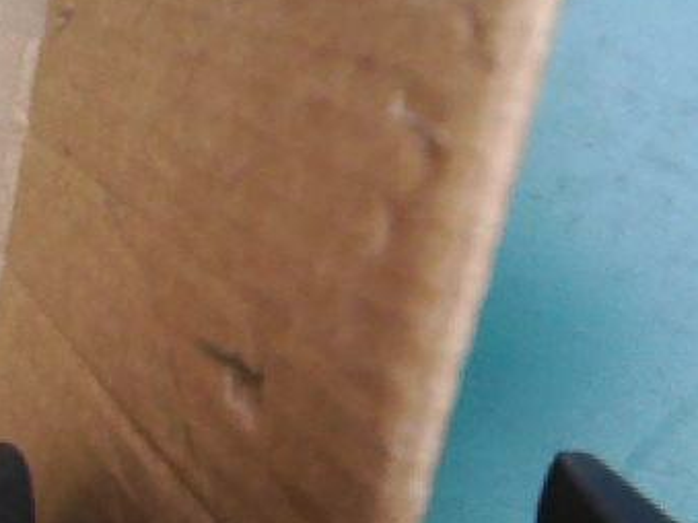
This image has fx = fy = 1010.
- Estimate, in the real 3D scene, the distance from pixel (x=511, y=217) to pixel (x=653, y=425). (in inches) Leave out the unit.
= 1.7
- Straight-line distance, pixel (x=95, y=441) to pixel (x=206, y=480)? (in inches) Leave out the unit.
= 1.1
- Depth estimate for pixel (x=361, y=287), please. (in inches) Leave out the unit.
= 3.2
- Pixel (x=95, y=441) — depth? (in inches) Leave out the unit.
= 4.8
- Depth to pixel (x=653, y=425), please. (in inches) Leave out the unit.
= 7.1
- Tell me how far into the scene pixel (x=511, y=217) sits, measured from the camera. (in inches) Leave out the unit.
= 6.9
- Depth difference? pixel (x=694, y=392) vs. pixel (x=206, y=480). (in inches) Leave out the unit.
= 3.2
